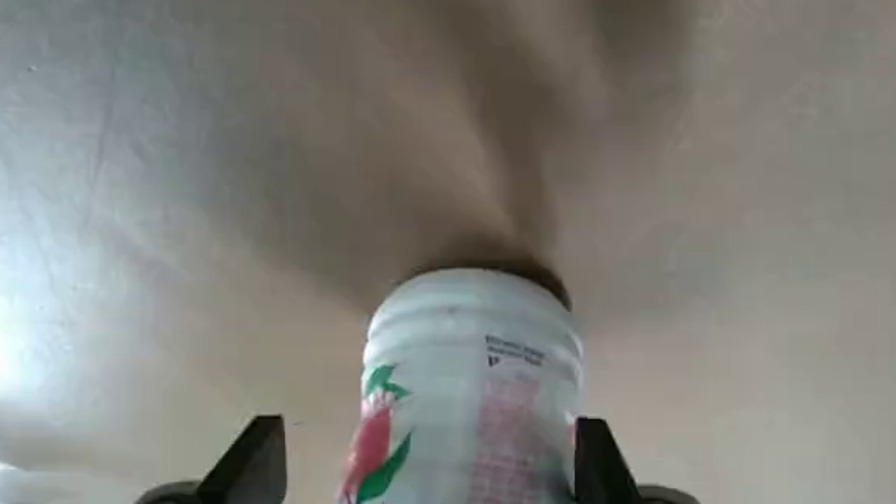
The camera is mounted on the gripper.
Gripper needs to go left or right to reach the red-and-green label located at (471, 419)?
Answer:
It's right for the red-and-green label located at (471, 419).
